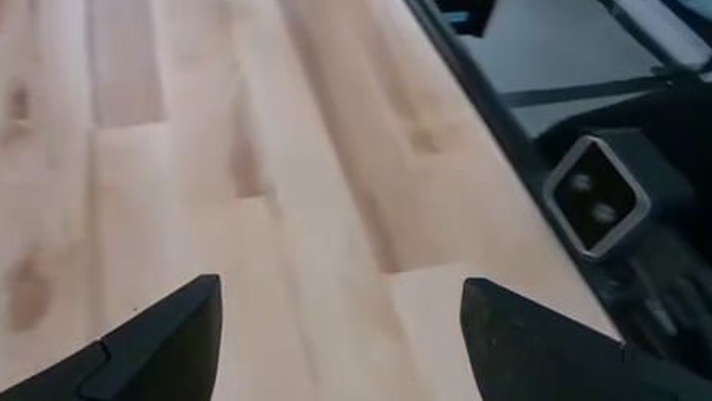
Input: Looking at this photo, what's the depth of the point at (372, 31)? Reply in plain English.
Output: It's roughly 36.9cm from the lens.
Input: What's the range from the camera to the point at (295, 152)? Reply in plain English.
Output: The camera is 28.6cm from the point at (295, 152).
Input: please estimate depth for the point at (566, 330)
Reply in plain English.
Output: I'd estimate 8.3cm.
Input: What's the range from the camera to the point at (224, 345)? Reply in plain English.
Output: 20.9cm.
Input: Distance of the point at (113, 136) from the lens? Reply in plain English.
Output: The camera is 27.3cm from the point at (113, 136).
Input: For this image, determine the depth of the point at (543, 10). Reply in plain English.
Output: Depth: 224.9cm.
Input: How far does the camera sit from the point at (224, 84)? Reply in plain English.
Output: Roughly 31.3cm.
